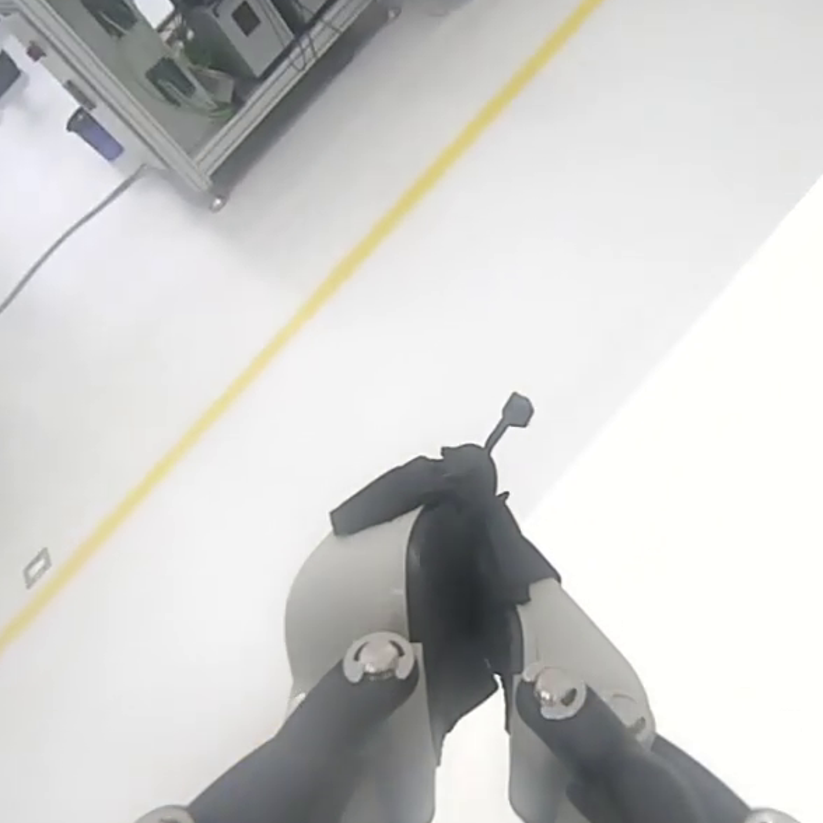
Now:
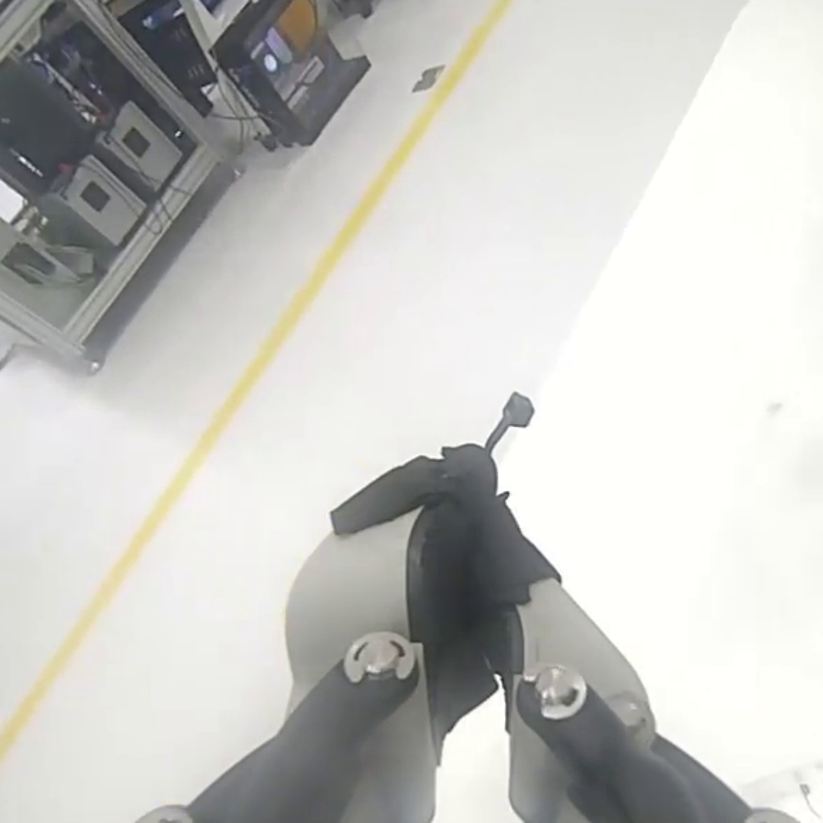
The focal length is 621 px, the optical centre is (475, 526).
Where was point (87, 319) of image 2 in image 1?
[218, 152]
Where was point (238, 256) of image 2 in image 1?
[376, 111]
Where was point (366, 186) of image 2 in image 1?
[524, 56]
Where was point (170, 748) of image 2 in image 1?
[236, 584]
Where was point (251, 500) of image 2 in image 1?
[346, 372]
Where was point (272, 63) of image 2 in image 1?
out of view
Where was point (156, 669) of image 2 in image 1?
[234, 511]
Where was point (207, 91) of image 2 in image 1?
out of view
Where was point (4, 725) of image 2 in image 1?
[94, 529]
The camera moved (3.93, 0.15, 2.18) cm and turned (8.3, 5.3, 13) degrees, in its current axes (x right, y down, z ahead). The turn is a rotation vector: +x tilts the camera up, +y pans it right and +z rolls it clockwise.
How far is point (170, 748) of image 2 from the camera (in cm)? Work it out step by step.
Match in image 1: (236, 584)
Lens distortion: small
With the camera's turn undone = (236, 584) rotated by (-8.3, -5.3, -13) degrees = (190, 744)
Disparity in x = 190 - 170 = 20 px
Pixels from centre = 190 - 475 = -285 px
Depth = (focal length · move right - pixels from centre · move ahead) / disparity = (621 · 3.93 - (-285) · 2.18) / 20 = (2440.53 - (-621.3)) / 20 = 3061.83 / 20 = 153.1 cm
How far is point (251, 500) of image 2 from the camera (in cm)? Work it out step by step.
Match in image 1: (346, 372)
Lens distortion: small
With the camera's turn undone = (346, 372) rotated by (-8.3, -5.3, -13) degrees = (267, 501)
Disparity in x = 267 - 251 = 16 px
Pixels from centre = 267 - 475 = -208 px
Depth = (focal length · move right - pixels from centre · move ahead) / disparity = (621 · 3.93 - (-208) · 2.18) / 16 = (2440.53 - (-453.44)) / 16 = 2893.97 / 16 = 180.9 cm
